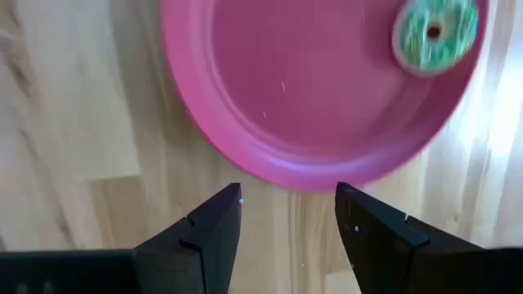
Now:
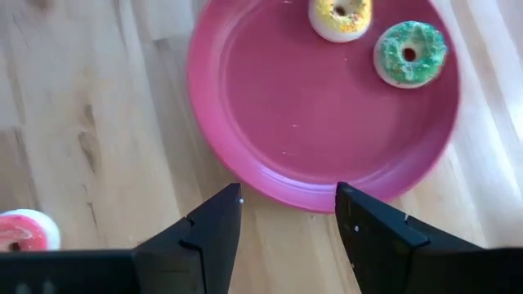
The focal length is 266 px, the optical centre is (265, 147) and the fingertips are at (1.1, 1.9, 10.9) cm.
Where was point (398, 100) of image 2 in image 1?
[401, 83]
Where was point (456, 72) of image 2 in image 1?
[470, 71]
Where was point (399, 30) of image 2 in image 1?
[436, 2]
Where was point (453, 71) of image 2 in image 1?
[466, 69]
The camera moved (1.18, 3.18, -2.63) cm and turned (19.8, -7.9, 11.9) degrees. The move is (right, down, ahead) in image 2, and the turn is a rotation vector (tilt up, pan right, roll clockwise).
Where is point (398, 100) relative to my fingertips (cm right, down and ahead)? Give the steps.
Same point in image 1: (401, 83)
Lens distortion: small
With the camera's turn undone = (401, 83) rotated by (-19.8, 7.9, -11.9) degrees = (436, 143)
Shift in y = 143 − 100 = 43 px
Pixels from centre = 143 − 147 = -4 px
Depth = (focal length × move down − pixels from centre × move ahead) ÷ shift = (266 × 3.18 − (-4) × (-2.63)) ÷ 43 = (845.88 − 10.52) ÷ 43 = 835.36 ÷ 43 = 19.4 cm
Right of the camera = (x − centre x) × depth ÷ focal length = (398 − 265) × 19.4 ÷ 266 = 9.7 cm
Down from the camera = (y − centre y) × depth ÷ focal length = (100 − 147) × 19.4 ÷ 266 = -3.4 cm
Offset = (right, down, depth) − fingertips = (9.7, -3.4, 19.4) − (1.1, 1.9, 10.9) = (8.6, -5.3, 8.5) cm
Would the fingertips close on that exact spot? no
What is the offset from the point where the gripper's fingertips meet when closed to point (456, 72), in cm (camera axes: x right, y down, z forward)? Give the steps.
Same point in image 1: (470, 71)
Lens distortion: small
With the camera's turn undone = (470, 71) rotated by (-19.8, 7.9, -11.9) degrees = (506, 115)
Shift in x = 506 − 456 = 50 px
Pixels from centre = 506 − 265 = 241 px
Depth = (focal length × move right − pixels from centre × move ahead) ÷ shift = (266 × 1.18 − 241 × (-2.63)) ÷ 50 = (313.88 − (-633.83)) ÷ 50 = 947.71 ÷ 50 = 19.0 cm
Right of the camera ≈ 13.9 cm
Down from the camera ≈ -5.4 cm
Offset = (right, down, depth) − fingertips = (13.9, -5.4, 19.0) − (1.1, 1.9, 10.9) = (12.8, -7.3, 8.1) cm
Would the fingertips close on that exact spot? no
